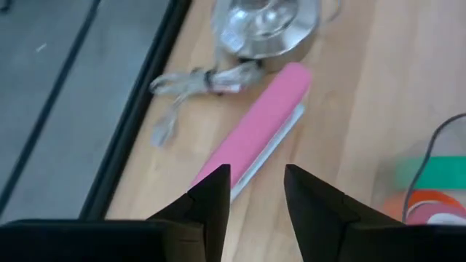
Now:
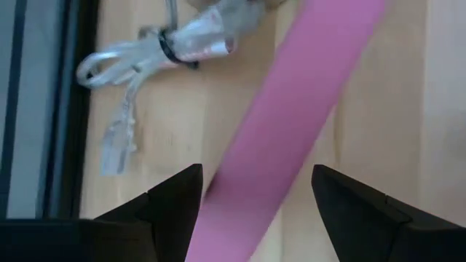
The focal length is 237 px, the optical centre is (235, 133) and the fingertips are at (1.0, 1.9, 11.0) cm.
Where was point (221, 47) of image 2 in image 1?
[236, 88]
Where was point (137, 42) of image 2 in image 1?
[190, 75]
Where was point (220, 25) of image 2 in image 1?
[239, 76]
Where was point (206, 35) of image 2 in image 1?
[230, 80]
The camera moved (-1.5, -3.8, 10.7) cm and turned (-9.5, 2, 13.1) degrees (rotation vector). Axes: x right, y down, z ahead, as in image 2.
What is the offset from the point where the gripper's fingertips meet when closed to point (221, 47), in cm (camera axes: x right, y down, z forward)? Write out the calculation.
Match in image 1: (236, 88)
Lens distortion: small
Corrected for the turn = (236, 88) rotated by (9.5, -2, -13.1) degrees = (212, 48)
Shift in x = 212 - 221 = -9 px, too small to triangulate
Estimated depth ≈ 13.8 cm
Right of the camera = (x - centre x) × depth / focal length = (221 - 235) × 13.8 / 237 = -0.8 cm
Down from the camera = (y - centre y) × depth / focal length = (47 - 133) × 13.8 / 237 = -5.0 cm
Offset = (right, down, depth) - fingertips = (-0.8, -5.0, 13.8) - (1.0, 1.9, 11.0) = (-1.8, -6.9, 2.8) cm
Is that point where the fingertips would close? no
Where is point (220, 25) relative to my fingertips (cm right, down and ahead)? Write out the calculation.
Match in image 1: (239, 76)
Lens distortion: small, but the parallax is too slight for a reliable depth
Estimated depth ≈ 13.7 cm
Right of the camera = (x - centre x) × depth / focal length = (220 - 235) × 13.7 / 237 = -0.9 cm
Down from the camera = (y - centre y) × depth / focal length = (25 - 133) × 13.7 / 237 = -6.2 cm
Offset = (right, down, depth) - fingertips = (-0.9, -6.2, 13.7) - (1.0, 1.9, 11.0) = (-1.9, -8.1, 2.7) cm
Is that point where the fingertips would close? no
